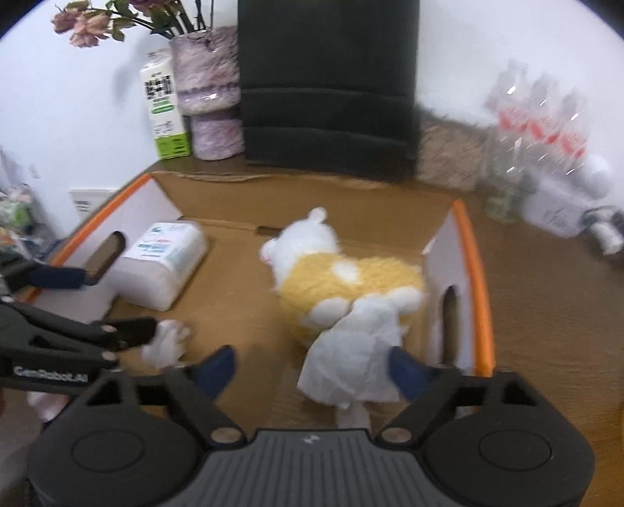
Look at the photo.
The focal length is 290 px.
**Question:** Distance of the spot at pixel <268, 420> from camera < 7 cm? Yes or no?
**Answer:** No.

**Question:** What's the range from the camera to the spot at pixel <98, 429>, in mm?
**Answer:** ~46 mm.

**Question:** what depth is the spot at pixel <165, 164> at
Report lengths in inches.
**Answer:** ~19.0 in.

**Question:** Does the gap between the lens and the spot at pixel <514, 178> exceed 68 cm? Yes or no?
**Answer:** No.

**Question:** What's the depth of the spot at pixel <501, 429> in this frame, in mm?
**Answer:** ~50 mm.

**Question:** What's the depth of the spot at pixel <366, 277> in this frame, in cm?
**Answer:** ~18.4 cm.

